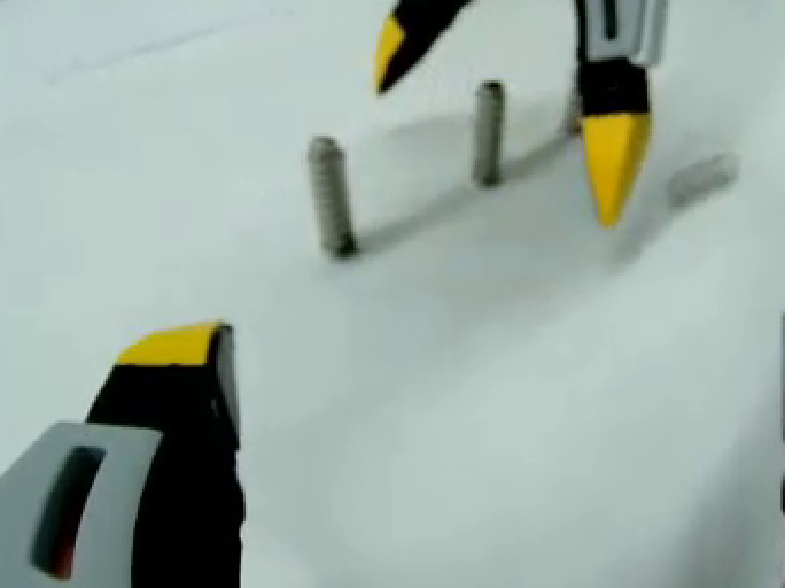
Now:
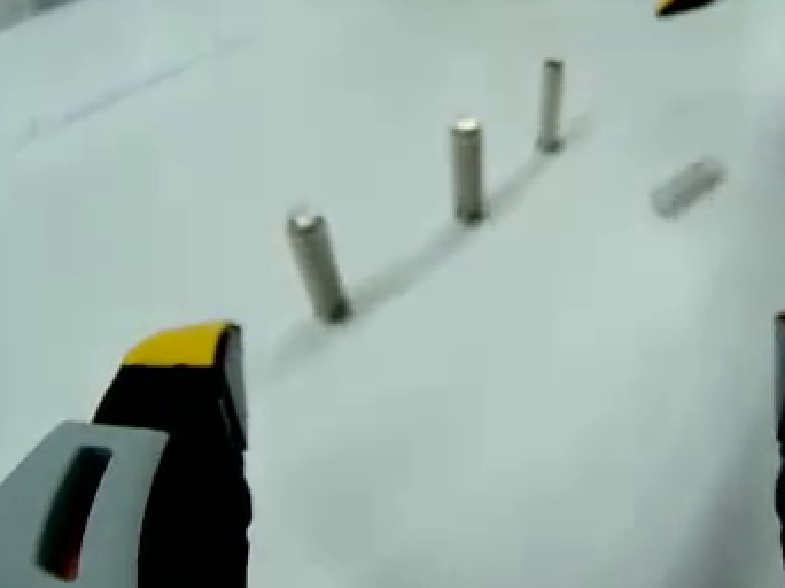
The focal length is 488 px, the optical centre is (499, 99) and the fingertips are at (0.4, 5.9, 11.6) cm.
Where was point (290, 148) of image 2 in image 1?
[321, 102]
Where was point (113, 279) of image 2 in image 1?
[129, 204]
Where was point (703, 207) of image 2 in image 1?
[720, 200]
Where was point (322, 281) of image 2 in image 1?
[335, 213]
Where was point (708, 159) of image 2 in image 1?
[729, 156]
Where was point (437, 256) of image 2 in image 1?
[450, 211]
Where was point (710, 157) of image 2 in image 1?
[731, 155]
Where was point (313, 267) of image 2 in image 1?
[328, 196]
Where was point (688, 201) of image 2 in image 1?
[705, 192]
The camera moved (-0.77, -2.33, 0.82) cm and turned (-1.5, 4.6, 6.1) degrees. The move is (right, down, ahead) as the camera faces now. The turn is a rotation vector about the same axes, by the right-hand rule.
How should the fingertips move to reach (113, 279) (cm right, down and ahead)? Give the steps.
Same point in image 1: (129, 204)
Lens distortion: too large to triangulate
Depth by eye ≈ 18.5 cm
Right of the camera ≈ -20.5 cm
Down from the camera ≈ 9.5 cm
Offset = (right, down, depth) - fingertips = (-20.5, 9.5, 18.5) - (0.4, 5.9, 11.6) = (-20.9, 3.6, 6.9) cm
Between the fingers? no
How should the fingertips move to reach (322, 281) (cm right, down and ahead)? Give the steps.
Same point in image 1: (335, 213)
Lens distortion: too large to triangulate
Depth by eye ≈ 17.5 cm
Right of the camera ≈ -7.0 cm
Down from the camera ≈ 7.2 cm
Offset = (right, down, depth) - fingertips = (-7.0, 7.2, 17.5) - (0.4, 5.9, 11.6) = (-7.4, 1.3, 5.9) cm
Between the fingers? no
